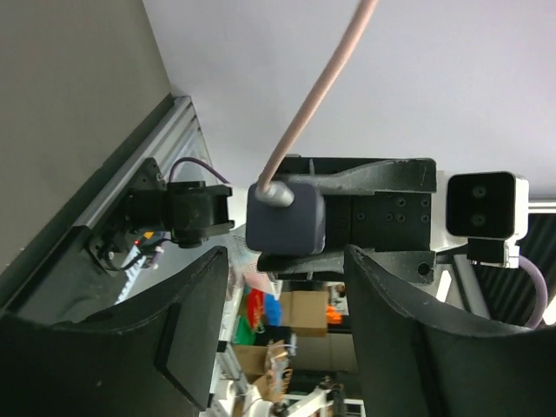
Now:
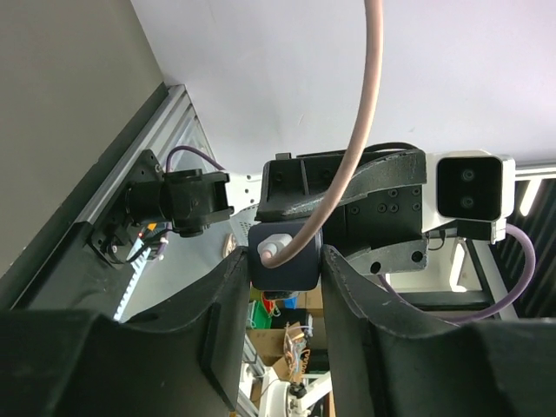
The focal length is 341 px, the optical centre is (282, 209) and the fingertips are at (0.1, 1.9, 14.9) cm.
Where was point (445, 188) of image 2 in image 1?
[455, 205]
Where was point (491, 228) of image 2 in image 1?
[503, 249]
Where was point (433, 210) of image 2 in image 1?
[441, 228]
